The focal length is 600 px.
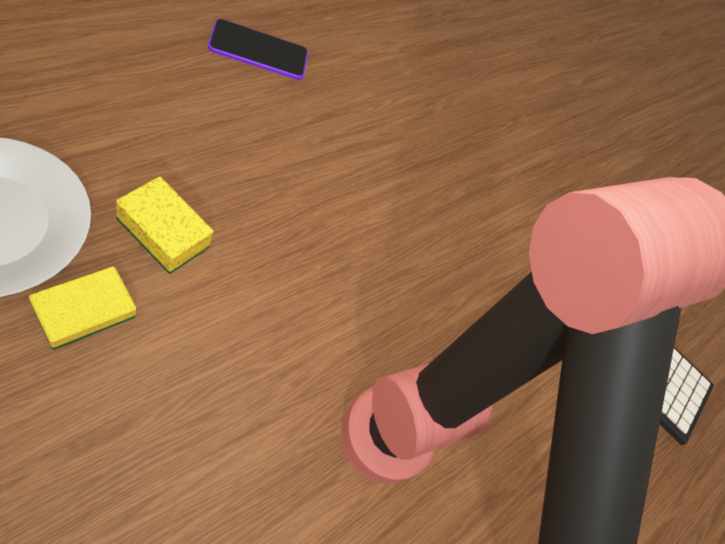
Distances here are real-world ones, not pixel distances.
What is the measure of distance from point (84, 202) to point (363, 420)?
410 mm

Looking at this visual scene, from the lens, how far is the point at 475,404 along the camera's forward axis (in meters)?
0.508

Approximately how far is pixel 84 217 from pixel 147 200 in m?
0.072

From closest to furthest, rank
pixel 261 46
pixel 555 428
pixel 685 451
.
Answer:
1. pixel 555 428
2. pixel 685 451
3. pixel 261 46

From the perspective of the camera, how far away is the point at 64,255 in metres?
0.662

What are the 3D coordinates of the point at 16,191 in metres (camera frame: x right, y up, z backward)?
(-0.400, 0.093, -0.692)

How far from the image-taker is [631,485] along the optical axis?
0.376m

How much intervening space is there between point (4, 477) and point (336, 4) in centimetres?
88.2

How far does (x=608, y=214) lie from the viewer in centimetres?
32.2

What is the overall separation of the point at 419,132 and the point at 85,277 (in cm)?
56.2

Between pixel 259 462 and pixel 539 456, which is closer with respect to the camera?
pixel 259 462

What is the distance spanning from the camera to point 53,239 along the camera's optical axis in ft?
2.215

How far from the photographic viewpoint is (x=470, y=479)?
719 millimetres

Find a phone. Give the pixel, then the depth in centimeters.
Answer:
(258, 49), 93.0 centimeters

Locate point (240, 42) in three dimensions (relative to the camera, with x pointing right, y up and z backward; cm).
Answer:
(-18.8, 35.5, -92.4)

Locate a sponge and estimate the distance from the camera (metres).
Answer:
[82,307], 0.634 metres

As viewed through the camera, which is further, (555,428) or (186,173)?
(186,173)

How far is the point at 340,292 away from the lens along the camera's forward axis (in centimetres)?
78.1

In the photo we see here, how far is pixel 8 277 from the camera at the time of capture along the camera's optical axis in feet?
2.084
